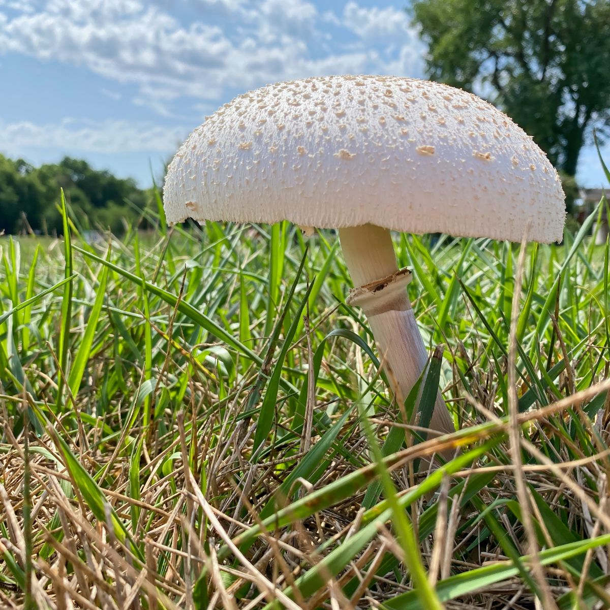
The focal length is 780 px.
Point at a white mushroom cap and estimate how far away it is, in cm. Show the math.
Position in the image: (368, 161)
Edge pixels: (179, 152), (557, 177)
Apparent size = √((557 - 179)² + (177 - 152)²) = 379 px
Actual size ≈ 13.8 cm
Distance from the camera = focal length · actual size / apparent size = 780 · 13.8 / 379 = 28.4 cm
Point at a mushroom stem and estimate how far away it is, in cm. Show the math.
Position in the image: (388, 312)
Edge pixels: (357, 228), (439, 431)
Apparent size = √((439 - 357)² + (431 - 228)²) = 219 px
Actual size ≈ 9.5 cm
Distance from the camera = focal length · actual size / apparent size = 780 · 9.5 / 219 = 33.8 cm
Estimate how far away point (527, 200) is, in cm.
28.8
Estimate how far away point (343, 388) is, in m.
0.399
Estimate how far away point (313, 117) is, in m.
0.286
